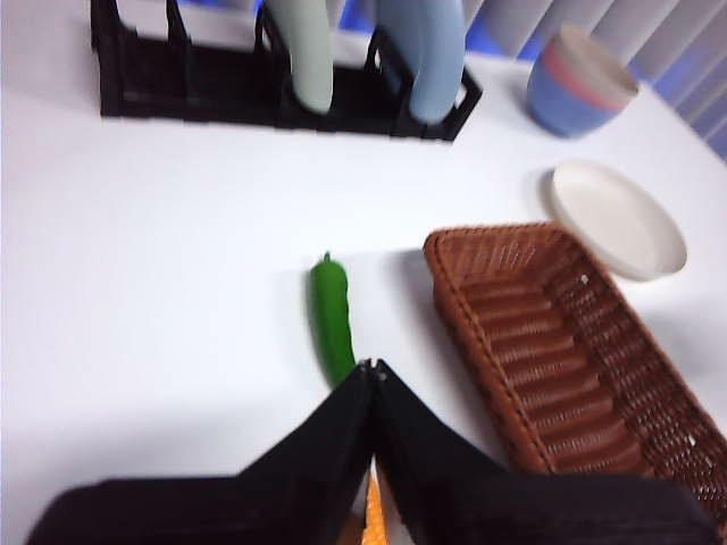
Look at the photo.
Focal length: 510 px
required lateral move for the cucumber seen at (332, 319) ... left
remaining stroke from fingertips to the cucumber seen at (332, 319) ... 24.7 cm
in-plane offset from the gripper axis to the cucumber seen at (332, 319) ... 3.1 cm to the left and 10.2 cm down
